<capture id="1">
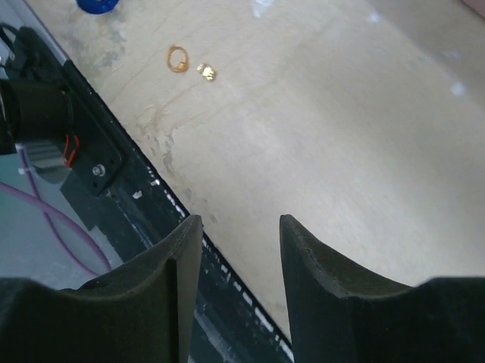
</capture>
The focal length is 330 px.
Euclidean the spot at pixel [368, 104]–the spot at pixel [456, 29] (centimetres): 6.6
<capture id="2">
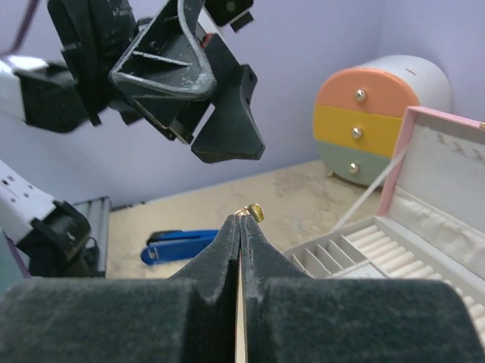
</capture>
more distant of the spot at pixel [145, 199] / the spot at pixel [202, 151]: spot at pixel [145, 199]
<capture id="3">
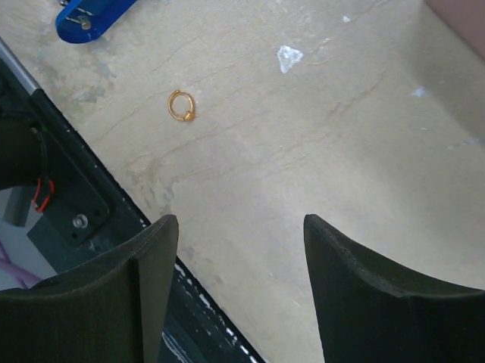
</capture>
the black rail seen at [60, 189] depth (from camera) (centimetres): 30.3
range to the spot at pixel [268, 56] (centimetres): 22.6
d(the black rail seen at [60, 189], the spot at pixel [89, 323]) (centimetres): 27.8
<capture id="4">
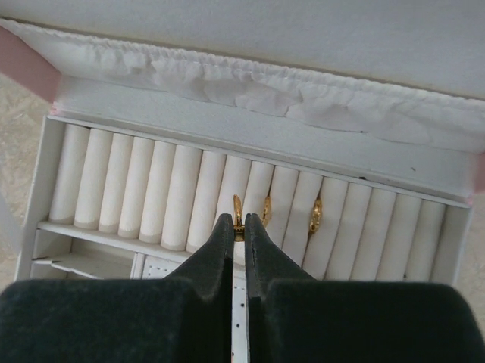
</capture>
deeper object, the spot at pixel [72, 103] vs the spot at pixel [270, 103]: spot at pixel [72, 103]
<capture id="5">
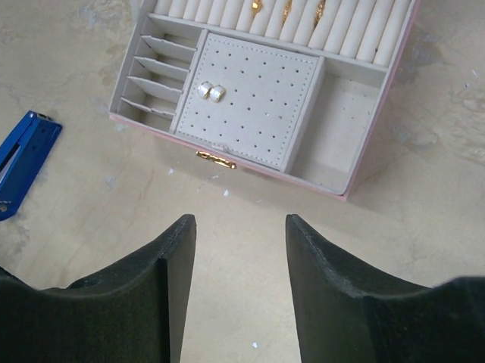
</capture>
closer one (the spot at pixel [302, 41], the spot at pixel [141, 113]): spot at pixel [302, 41]
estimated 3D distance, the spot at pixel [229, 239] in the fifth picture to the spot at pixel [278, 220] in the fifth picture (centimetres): 5.8
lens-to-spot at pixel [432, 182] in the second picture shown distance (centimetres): 42.8
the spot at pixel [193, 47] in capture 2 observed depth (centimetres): 21.3
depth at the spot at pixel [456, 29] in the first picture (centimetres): 20.0
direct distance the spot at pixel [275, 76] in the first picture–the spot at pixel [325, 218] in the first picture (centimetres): 11.9
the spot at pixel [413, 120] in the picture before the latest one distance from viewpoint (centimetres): 13.2
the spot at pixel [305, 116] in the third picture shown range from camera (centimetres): 22.8
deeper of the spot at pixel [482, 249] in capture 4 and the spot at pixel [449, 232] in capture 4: spot at pixel [482, 249] in capture 4
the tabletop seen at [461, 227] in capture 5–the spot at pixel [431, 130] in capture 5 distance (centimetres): 9.3
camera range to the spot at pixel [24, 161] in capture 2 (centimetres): 70.5
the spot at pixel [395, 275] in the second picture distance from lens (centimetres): 41.2
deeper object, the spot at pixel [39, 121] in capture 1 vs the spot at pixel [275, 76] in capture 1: spot at pixel [39, 121] in capture 1
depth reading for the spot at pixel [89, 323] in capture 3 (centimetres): 6.4
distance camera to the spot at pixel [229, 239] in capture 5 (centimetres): 35.7
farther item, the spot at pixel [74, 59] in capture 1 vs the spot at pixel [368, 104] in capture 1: spot at pixel [74, 59] in capture 1
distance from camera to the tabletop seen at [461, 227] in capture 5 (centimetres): 29.6
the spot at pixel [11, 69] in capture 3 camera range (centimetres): 30.1
